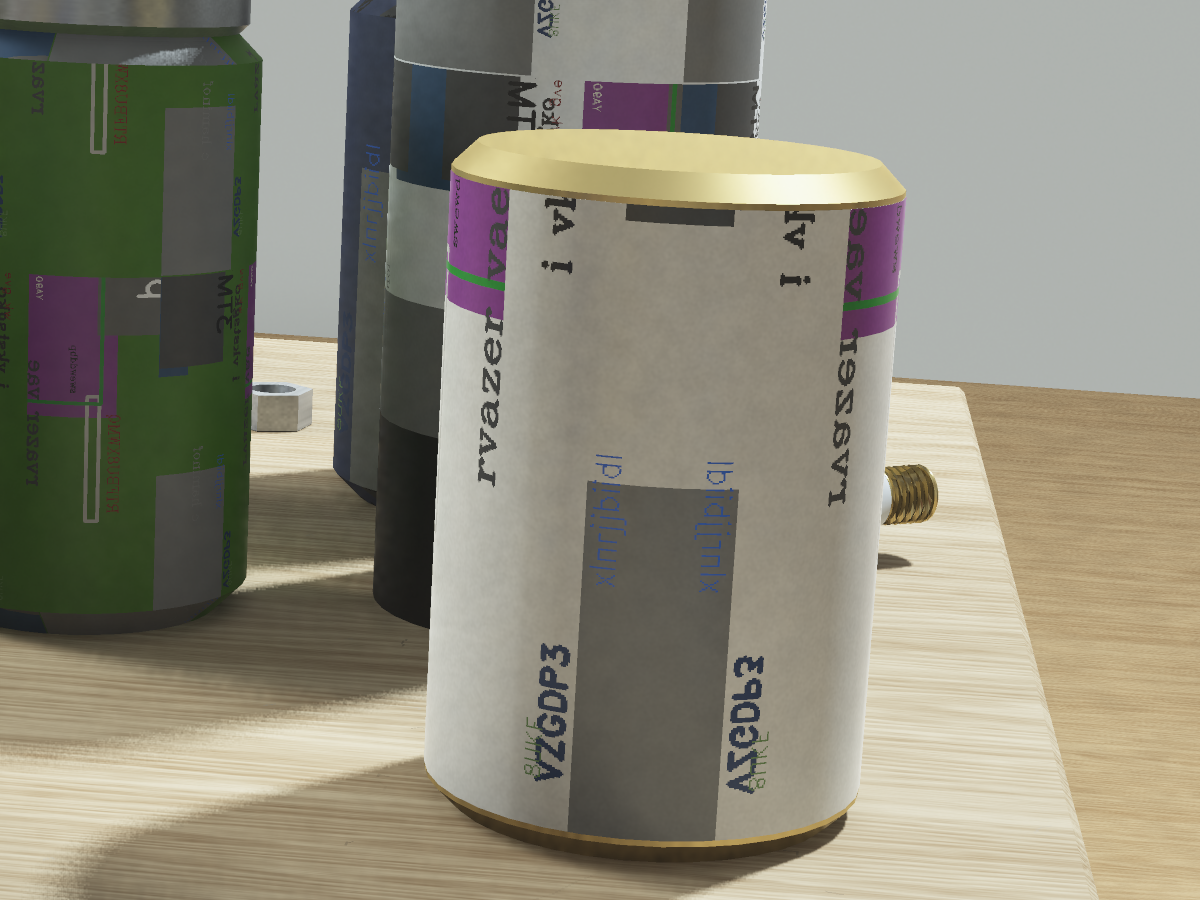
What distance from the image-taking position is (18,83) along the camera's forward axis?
52.0 centimetres

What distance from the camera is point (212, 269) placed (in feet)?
1.774

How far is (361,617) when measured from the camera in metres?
0.572

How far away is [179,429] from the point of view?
54.2cm

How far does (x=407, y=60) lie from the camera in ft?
1.823

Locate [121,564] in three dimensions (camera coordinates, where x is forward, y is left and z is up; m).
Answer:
(0.541, 0.094, -0.022)

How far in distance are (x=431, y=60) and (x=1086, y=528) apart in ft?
11.298

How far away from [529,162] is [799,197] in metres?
0.042

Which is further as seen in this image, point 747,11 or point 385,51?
point 385,51

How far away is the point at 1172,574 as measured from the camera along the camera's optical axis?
366.8 cm

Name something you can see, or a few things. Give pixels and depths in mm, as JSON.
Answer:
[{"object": "can", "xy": [659, 488], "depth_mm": 423}]

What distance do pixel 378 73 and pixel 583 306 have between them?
0.784ft

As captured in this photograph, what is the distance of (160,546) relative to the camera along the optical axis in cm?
54.4

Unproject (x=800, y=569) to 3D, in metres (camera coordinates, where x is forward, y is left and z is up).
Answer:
(0.433, -0.031, -0.019)

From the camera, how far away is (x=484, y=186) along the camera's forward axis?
43.0 centimetres

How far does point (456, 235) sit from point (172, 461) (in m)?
0.124

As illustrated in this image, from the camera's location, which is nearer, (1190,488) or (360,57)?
(360,57)

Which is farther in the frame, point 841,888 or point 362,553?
point 362,553
